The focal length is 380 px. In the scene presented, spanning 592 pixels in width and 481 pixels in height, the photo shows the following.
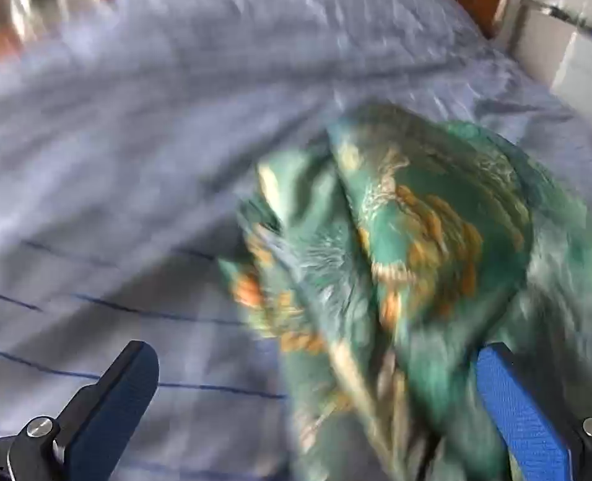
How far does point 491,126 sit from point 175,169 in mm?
527

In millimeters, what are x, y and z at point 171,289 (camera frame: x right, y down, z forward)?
(-86, 34, 252)

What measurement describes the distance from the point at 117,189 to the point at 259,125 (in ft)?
0.67

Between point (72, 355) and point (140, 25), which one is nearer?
point (72, 355)

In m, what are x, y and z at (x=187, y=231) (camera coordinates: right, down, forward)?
(-0.083, -0.007, 0.285)

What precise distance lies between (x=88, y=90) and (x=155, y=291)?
420 mm

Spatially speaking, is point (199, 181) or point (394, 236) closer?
point (394, 236)

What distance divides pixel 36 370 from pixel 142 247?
11.9cm

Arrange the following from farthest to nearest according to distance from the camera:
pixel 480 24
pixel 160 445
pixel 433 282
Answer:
1. pixel 480 24
2. pixel 160 445
3. pixel 433 282

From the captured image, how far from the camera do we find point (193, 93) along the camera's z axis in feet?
1.69

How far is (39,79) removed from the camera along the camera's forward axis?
51.9 cm

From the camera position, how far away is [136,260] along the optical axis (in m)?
0.26

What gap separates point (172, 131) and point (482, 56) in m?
1.15

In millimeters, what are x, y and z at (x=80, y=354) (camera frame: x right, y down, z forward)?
(-135, 71, 204)

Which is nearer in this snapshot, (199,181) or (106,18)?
(199,181)

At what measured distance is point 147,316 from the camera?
0.23 m

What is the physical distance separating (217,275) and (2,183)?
256 mm

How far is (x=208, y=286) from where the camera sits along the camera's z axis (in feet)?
0.87

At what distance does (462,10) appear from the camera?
1236mm

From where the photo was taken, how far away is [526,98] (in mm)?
824

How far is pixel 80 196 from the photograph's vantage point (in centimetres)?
30.3

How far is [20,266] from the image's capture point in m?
0.23

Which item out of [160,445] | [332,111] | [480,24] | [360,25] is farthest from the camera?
[480,24]
